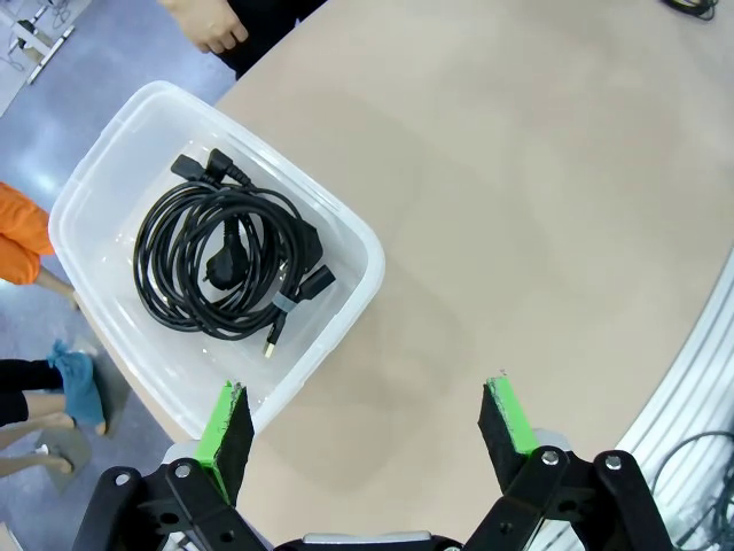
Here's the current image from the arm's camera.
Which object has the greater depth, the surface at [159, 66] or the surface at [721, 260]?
The surface at [159, 66]
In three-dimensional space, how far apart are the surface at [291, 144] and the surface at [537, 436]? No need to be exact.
16 inches
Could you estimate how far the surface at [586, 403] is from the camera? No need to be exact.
14 inches
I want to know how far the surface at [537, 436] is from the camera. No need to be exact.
4 inches
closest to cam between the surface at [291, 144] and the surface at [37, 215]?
The surface at [291, 144]
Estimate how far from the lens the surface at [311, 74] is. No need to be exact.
18 inches
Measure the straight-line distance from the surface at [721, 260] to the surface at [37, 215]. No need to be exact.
69 inches
